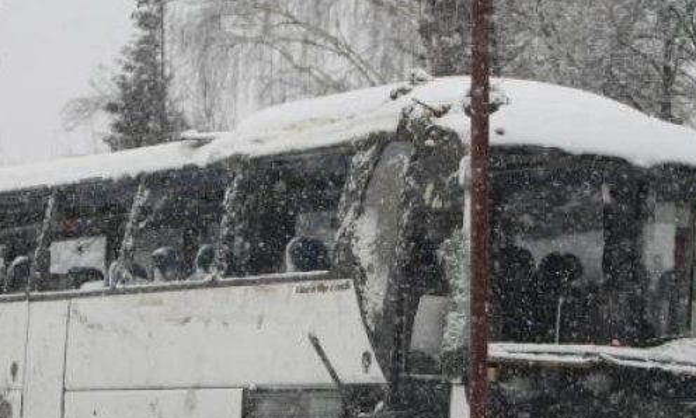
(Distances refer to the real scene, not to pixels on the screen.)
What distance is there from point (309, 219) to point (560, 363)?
2.61m

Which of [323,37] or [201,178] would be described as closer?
[201,178]

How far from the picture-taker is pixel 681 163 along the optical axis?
630 inches

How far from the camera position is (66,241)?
20379 millimetres

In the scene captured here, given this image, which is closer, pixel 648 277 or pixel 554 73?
pixel 648 277

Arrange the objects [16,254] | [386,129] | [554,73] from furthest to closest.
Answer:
[554,73] → [16,254] → [386,129]

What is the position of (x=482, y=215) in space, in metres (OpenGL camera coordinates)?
(0.76, -0.04, -13.36)

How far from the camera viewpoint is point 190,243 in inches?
729

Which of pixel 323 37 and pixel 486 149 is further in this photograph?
pixel 323 37

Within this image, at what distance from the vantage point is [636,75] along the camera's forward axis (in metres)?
43.5

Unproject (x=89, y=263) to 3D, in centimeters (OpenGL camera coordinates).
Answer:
(-221, -46, -2006)

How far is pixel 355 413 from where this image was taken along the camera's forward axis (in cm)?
1583

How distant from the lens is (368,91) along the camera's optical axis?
55.0ft

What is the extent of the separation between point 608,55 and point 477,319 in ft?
96.3

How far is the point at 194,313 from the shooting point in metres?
18.1

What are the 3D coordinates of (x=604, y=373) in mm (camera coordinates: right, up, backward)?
(1655, -1066, -15155)

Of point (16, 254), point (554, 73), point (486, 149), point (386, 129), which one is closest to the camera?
point (486, 149)

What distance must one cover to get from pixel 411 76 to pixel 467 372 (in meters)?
2.59

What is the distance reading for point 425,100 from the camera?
15.8 metres

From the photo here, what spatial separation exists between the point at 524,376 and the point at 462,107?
1812 millimetres

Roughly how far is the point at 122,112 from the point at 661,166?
47489 mm

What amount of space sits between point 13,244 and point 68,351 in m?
1.74

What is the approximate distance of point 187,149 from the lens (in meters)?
18.7
